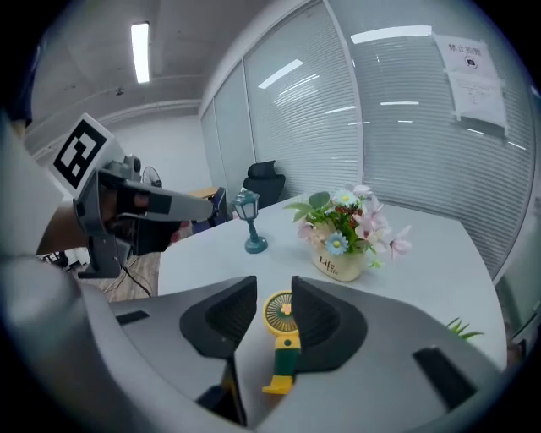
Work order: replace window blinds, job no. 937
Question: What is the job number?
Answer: Job no. 937

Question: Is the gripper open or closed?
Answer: It is partly open, with a gap between its fingers.

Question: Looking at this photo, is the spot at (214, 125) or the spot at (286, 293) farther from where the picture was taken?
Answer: The spot at (214, 125).

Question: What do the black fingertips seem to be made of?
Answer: They seem to be made of rubber or soft plastic.

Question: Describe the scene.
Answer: A gripper is at a white table in an office-like room with glass partitions and blinds. Potted flowers and a small teal lantern stand on the table, and a yellow and green object is between the gripper's fingers. Another gripper device with a black and white marker is visible at the left.

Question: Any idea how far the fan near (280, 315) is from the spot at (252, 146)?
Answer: Roughly 154.3cm.

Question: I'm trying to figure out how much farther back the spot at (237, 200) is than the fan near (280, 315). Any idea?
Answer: Roughly 15.1cm.

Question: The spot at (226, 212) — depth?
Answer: Roughly 142.0cm.

